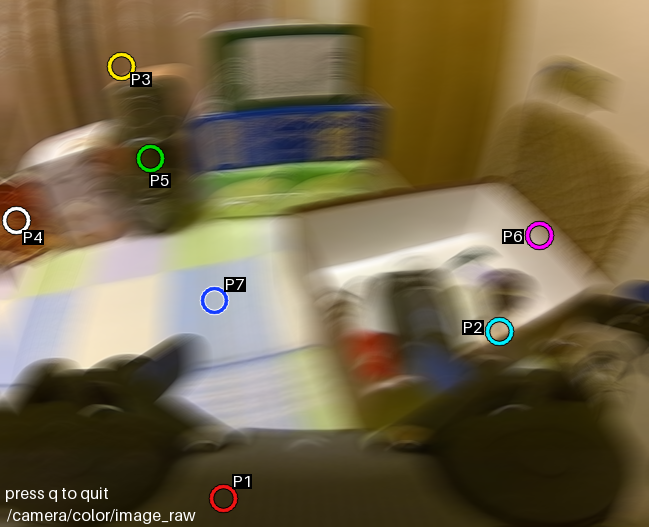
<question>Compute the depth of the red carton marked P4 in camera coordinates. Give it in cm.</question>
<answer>39.1 cm.</answer>
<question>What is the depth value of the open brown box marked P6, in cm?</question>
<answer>41.4 cm.</answer>
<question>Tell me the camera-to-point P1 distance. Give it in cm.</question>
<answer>4.3 cm.</answer>
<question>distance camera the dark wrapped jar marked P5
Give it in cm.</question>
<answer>43.8 cm.</answer>
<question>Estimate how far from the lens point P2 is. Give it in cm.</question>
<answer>37.2 cm.</answer>
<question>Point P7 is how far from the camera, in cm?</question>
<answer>43.5 cm.</answer>
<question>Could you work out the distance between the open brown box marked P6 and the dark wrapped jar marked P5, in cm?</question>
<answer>57.9 cm.</answer>
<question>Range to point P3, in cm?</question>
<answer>105.2 cm.</answer>
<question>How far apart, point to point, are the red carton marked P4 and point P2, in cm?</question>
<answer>75.0 cm.</answer>
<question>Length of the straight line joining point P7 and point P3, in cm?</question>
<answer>127.9 cm.</answer>
